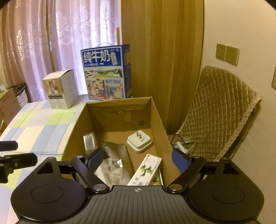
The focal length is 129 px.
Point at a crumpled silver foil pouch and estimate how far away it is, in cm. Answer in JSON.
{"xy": [114, 161], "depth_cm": 28.2}
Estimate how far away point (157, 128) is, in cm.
33.0
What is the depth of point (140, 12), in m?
0.496
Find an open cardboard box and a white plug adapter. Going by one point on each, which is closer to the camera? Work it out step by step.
Open cardboard box: at (159, 119), depth: about 30.2 cm
White plug adapter: at (139, 141), depth: about 38.0 cm
Comparison: 30.2 < 38.0
Closer to the camera: open cardboard box
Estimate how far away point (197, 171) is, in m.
0.071
